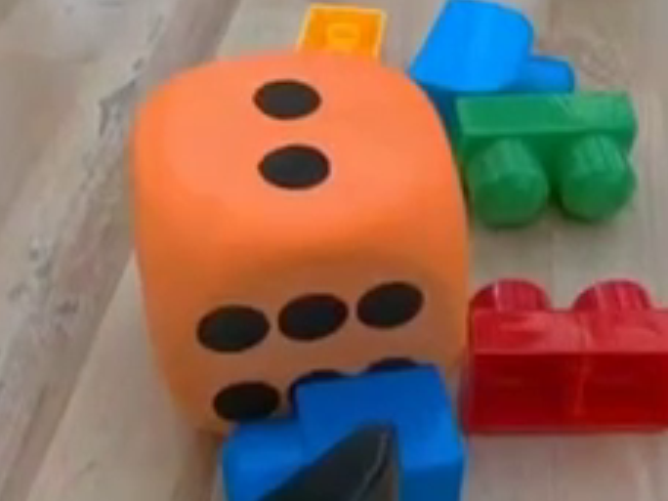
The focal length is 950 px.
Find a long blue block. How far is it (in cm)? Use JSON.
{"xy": [396, 396], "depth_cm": 24.3}
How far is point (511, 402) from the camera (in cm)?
26.8
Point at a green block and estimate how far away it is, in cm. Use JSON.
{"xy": [546, 145], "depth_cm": 32.6}
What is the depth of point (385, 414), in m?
0.24
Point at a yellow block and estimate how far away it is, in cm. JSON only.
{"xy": [344, 27], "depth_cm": 37.5}
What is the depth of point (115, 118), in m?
0.36
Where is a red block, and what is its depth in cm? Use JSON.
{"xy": [584, 367], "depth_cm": 26.1}
